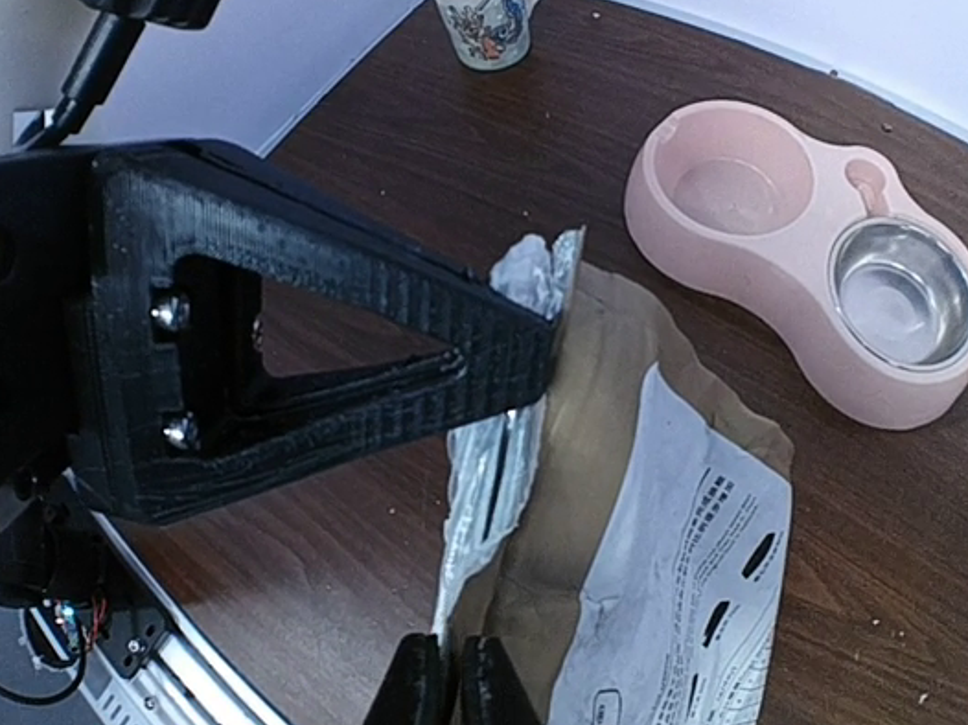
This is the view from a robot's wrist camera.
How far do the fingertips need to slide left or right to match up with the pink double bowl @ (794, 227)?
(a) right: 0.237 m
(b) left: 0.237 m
(a)
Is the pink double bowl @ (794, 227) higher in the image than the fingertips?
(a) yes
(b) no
(a)
